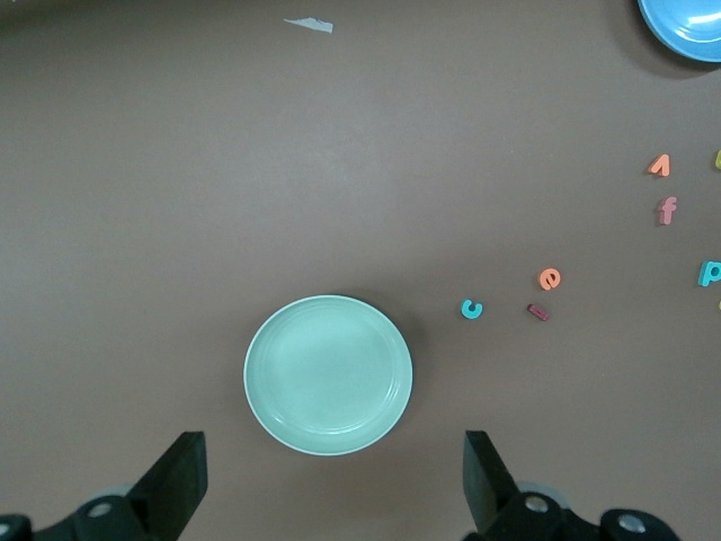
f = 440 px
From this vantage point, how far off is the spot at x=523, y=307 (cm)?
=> 53.5 centimeters
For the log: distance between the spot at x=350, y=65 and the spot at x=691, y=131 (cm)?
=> 40.9 centimeters
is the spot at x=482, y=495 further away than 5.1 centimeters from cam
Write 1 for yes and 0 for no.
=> 1
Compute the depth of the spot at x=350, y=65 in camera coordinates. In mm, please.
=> 492 millimeters
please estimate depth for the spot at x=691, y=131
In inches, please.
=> 20.2 inches
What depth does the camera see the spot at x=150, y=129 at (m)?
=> 0.493 meters
